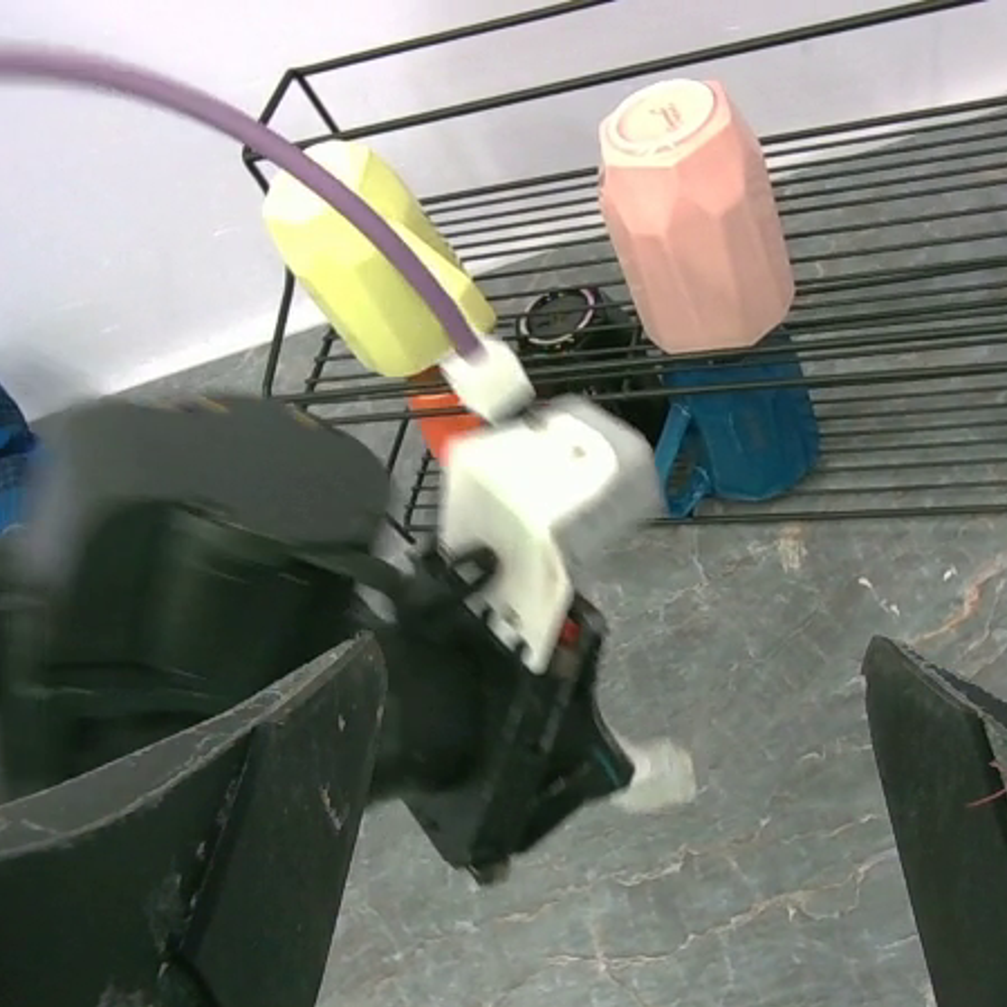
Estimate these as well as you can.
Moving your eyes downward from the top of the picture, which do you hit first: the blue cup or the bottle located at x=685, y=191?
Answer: the bottle
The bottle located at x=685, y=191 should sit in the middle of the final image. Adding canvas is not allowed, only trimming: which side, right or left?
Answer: left
